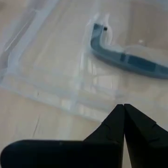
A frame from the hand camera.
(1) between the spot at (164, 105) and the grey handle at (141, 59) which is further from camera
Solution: grey handle at (141, 59)
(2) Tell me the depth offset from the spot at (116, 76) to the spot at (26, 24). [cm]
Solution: 3.7
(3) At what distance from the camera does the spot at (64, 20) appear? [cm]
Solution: 18.6
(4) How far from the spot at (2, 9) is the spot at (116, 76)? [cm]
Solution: 16.3
